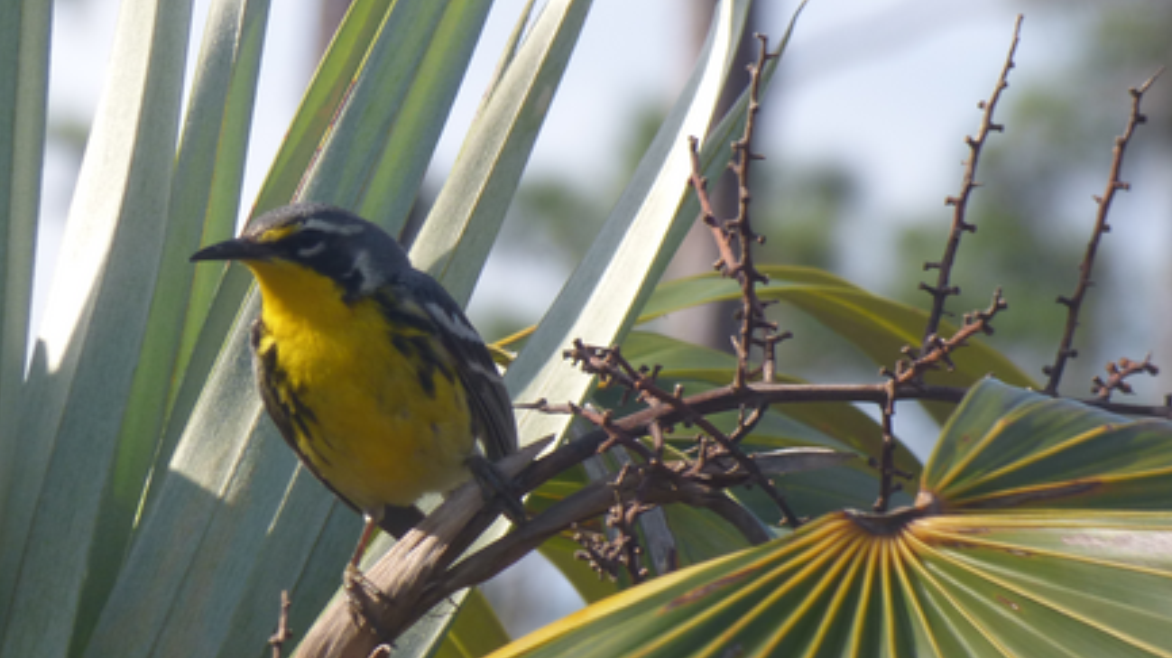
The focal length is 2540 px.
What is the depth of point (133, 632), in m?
0.438
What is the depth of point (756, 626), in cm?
36.6
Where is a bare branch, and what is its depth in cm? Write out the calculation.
Pixel: (967, 190)
Opposite edges: (921, 347), (1019, 14)
Apparent size = √((1019 - 921)² + (347 - 14)²) = 347 px
Actual size ≈ 5.6 cm
Depth = focal length · actual size / apparent size = 2540 · 5.6 / 347 = 41.0 cm
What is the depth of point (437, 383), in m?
0.563
